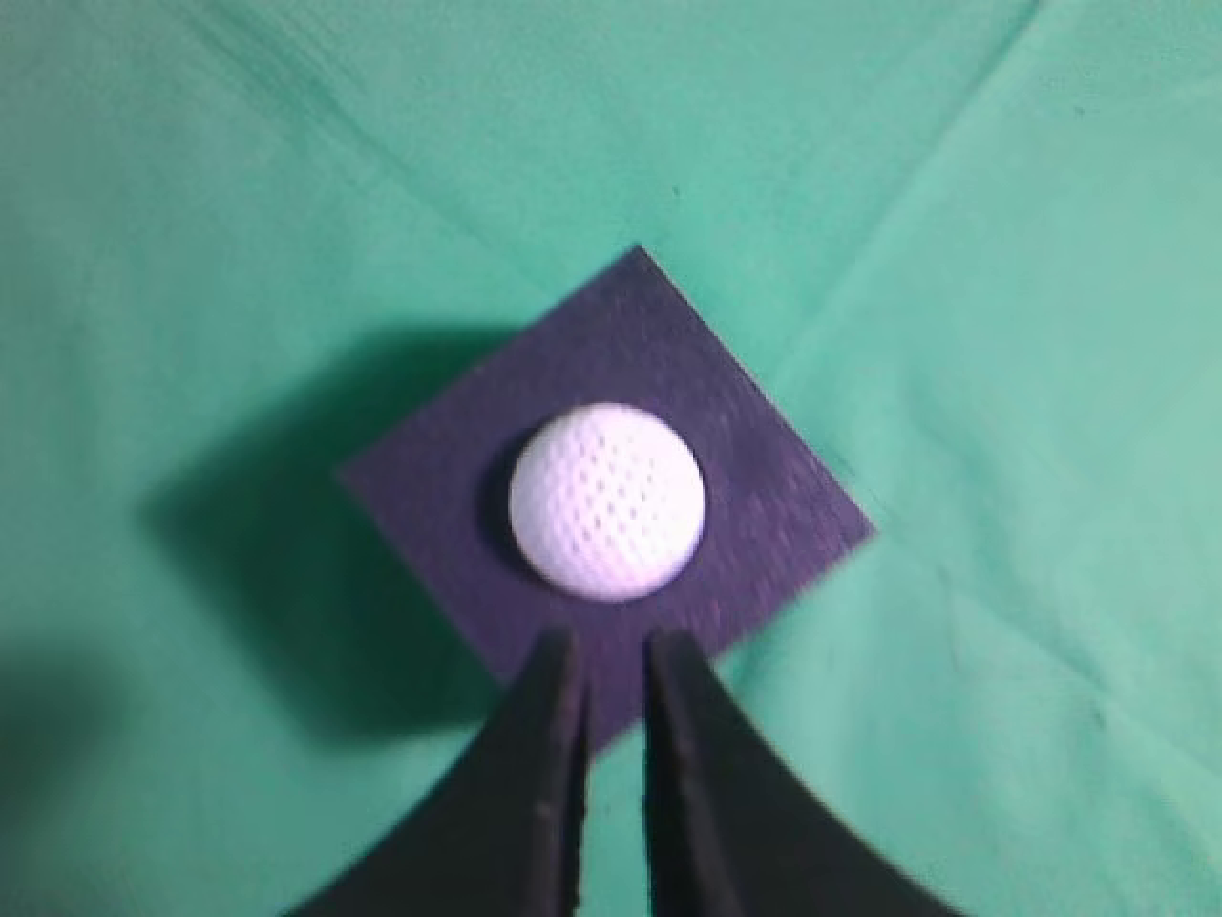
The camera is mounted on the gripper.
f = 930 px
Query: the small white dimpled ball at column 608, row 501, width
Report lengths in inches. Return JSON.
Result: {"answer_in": 1.6}
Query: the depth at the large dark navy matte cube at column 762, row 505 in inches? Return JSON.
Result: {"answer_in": 7.7}
